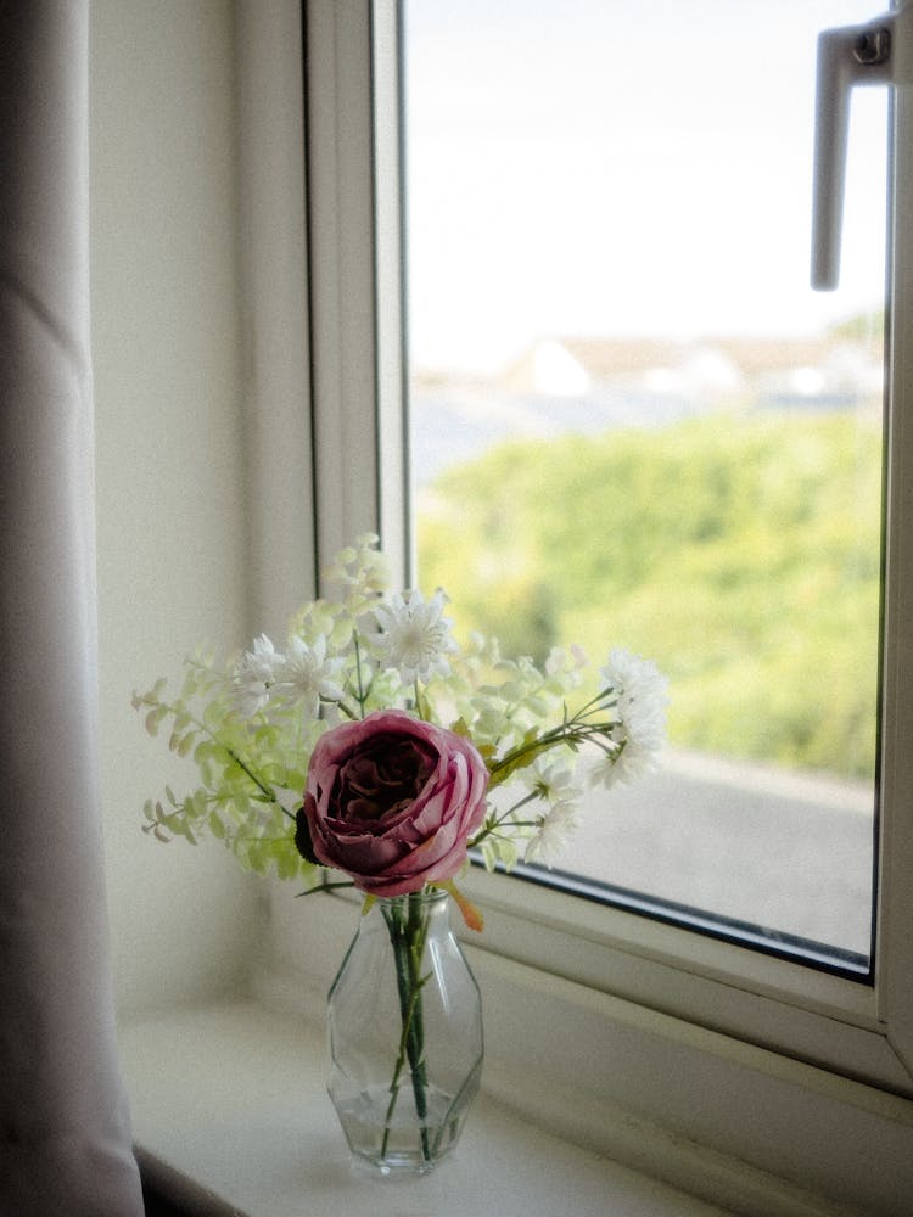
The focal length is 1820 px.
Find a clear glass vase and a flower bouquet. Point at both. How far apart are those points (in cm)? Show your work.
Clear glass vase: pixel (405, 1035), depth ≈ 85.3 cm
Flower bouquet: pixel (397, 803), depth ≈ 78.4 cm
Offset across the image ≈ 11.6 cm
Depth offset = 85.3 − 78.4 = 6.9 cm
Straight-line distance = √(offset across the image² + depth offset²) = √(11.6² + 6.9²) = 13.5 cm
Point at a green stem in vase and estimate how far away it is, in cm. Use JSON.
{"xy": [408, 1009], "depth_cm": 85.0}
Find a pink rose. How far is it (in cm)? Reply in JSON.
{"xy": [393, 802], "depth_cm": 78.8}
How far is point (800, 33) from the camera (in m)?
0.952
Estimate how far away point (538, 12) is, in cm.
108.1
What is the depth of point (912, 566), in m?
0.801
